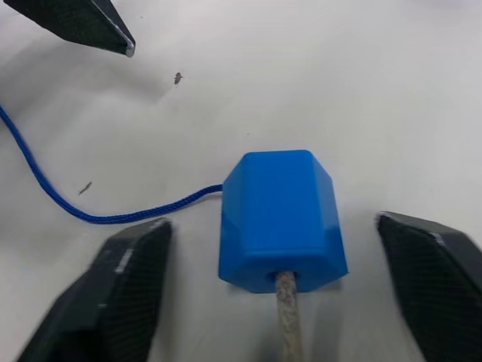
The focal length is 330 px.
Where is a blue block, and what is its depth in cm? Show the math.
Location: (279, 208)
Endpoints: (221, 223), (338, 219)
Size in pixels = √((338 − 221)² + (223 − 219)²) = 117 px
Real size ≈ 3.2 cm
Distance from the camera = focal length × real size ÷ size in pixels = 330 × 3.2 ÷ 117 = 9.0 cm
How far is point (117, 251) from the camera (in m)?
0.075
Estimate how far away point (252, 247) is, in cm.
7.9
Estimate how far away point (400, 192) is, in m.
0.110
